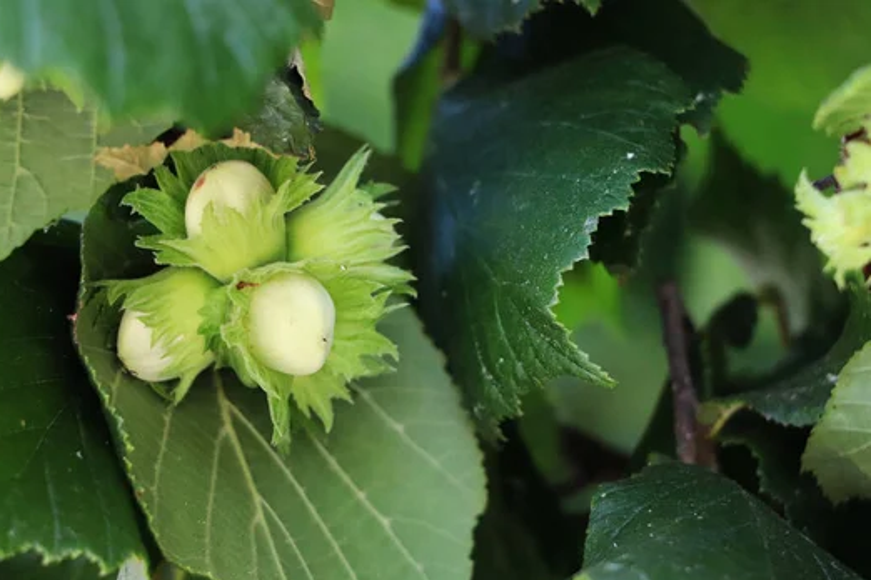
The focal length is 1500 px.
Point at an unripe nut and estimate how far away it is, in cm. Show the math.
Location: (292, 324)
Edge pixels: (287, 274), (297, 375)
Size in pixels = sqrt((297 - 287)^2 + (375 - 274)^2) = 101 px
Real size: about 1.7 cm
Distance from the camera = focal length * real size / size in pixels = 1500 * 1.7 / 101 = 25.2 cm
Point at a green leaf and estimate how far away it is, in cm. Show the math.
Location: (534, 212)
Edge pixels: (468, 402), (601, 52)
Size in pixels = sqrt((601 - 468)^2 + (402 - 52)^2) = 374 px
Real size: about 7.3 cm
Distance from the camera = focal length * real size / size in pixels = 1500 * 7.3 / 374 = 29.3 cm
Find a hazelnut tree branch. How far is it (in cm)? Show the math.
Location: (683, 380)
Edge pixels: (666, 280), (698, 464)
Size in pixels = sqrt((698 - 666)^2 + (464 - 280)^2) = 187 px
Real size: about 4.0 cm
Distance from the camera = focal length * real size / size in pixels = 1500 * 4.0 / 187 = 32.1 cm
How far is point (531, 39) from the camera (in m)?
0.339
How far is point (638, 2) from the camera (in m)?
0.324
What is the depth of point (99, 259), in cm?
25.4
